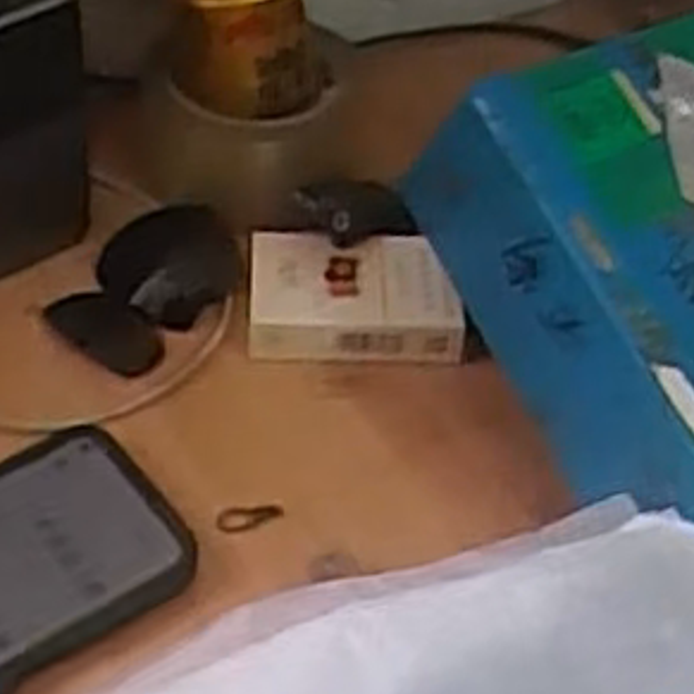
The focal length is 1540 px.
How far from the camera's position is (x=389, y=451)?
2.010 ft

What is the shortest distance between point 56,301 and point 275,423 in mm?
116

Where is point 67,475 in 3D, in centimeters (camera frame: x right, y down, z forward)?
(-10.5, 4.8, 58.7)

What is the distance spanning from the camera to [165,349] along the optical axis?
2.126 ft

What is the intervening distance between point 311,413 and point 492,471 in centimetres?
7.7

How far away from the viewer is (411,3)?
840mm

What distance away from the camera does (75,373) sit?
25.04 inches

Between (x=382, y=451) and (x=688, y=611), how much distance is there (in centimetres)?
20.8

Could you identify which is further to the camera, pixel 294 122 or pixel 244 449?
pixel 294 122

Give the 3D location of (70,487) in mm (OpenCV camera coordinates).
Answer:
(-103, 52, 583)

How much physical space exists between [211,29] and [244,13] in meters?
0.02

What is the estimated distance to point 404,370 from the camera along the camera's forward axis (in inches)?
25.70

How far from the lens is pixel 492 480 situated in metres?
0.60

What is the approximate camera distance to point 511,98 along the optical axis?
0.55m

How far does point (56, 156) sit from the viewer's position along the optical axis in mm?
647

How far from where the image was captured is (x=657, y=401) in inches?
20.41

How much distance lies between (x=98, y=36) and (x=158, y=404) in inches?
8.40

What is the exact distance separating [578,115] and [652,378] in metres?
0.10

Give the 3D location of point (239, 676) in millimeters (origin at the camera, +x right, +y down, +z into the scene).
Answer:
(-27, 82, 396)
